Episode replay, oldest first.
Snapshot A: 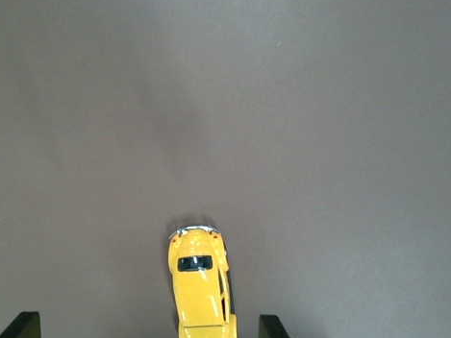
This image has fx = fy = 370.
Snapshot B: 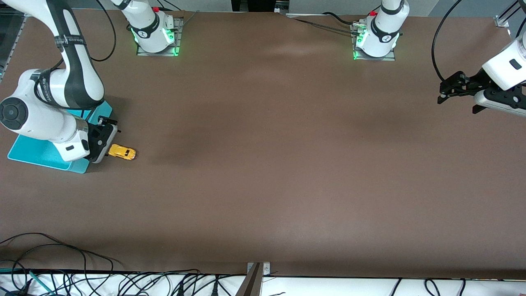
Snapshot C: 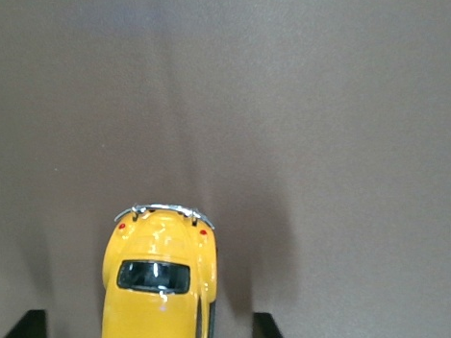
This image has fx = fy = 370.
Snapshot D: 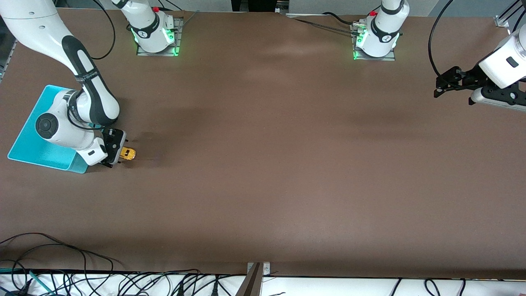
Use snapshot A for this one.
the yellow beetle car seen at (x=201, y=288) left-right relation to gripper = Right.
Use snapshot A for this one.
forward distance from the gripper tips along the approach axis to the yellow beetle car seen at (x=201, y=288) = 10.4 cm.
